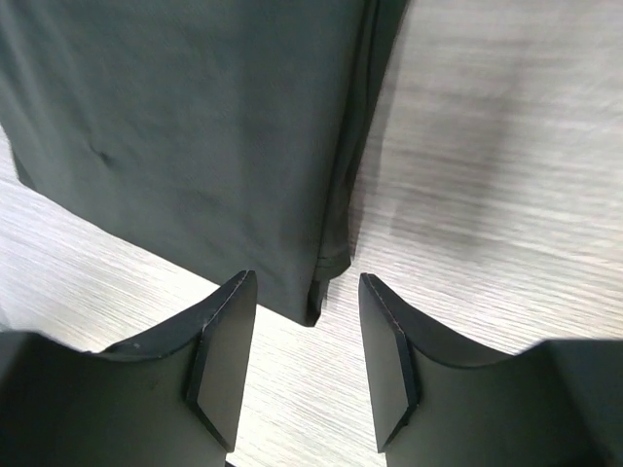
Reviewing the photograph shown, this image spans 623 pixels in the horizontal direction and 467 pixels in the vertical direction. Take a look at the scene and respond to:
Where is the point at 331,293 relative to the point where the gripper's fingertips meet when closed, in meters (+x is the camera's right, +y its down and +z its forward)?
(0.012, 0.014, 0.051)

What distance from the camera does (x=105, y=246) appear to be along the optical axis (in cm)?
28.4

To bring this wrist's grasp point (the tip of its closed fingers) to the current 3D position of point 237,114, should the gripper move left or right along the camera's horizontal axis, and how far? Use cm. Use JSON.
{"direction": "left", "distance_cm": 2.9}

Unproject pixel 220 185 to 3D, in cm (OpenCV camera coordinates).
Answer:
(-4.2, -2.2, 17.5)

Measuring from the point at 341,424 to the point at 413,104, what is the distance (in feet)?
0.660

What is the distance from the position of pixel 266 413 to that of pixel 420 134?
23.2 centimetres

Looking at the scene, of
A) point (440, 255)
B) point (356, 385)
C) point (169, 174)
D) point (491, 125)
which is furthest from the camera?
point (356, 385)

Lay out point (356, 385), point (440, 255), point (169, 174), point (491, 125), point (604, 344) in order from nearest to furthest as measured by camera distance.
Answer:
1. point (604, 344)
2. point (491, 125)
3. point (440, 255)
4. point (169, 174)
5. point (356, 385)

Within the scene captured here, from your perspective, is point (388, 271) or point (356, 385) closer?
point (388, 271)

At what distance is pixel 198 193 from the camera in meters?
0.182

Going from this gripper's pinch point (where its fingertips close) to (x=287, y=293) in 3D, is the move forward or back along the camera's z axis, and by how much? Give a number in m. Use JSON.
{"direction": "forward", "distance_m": 0.039}

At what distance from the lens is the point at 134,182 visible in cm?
19.7

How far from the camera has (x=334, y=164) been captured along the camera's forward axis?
0.153 m

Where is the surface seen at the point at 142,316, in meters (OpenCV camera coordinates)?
(-0.136, 0.067, 0.303)

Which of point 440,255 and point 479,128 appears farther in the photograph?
point 440,255

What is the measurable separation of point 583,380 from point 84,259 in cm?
34.5

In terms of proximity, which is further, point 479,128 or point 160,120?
point 160,120

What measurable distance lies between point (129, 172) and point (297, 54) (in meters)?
0.112

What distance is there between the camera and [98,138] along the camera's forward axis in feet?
0.642

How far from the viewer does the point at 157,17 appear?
156mm

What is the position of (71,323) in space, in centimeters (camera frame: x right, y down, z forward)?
(-24.1, 9.0, 37.7)

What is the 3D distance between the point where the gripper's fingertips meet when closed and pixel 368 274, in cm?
2.5

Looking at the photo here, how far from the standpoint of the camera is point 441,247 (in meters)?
0.160

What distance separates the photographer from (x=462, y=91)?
0.132 m

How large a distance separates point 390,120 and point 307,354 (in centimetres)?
14.7

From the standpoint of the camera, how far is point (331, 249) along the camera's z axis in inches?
6.74

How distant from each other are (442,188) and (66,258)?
1.027ft
